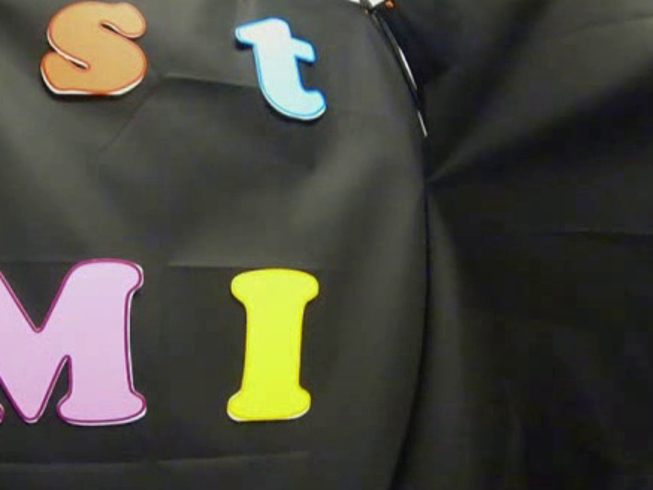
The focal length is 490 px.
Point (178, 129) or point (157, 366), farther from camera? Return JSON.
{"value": "point (178, 129)"}
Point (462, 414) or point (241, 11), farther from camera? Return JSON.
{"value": "point (241, 11)"}
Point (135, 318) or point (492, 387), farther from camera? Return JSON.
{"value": "point (492, 387)"}
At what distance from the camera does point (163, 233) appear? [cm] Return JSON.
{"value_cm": 82.4}
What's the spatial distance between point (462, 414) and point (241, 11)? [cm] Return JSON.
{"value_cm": 113.2}
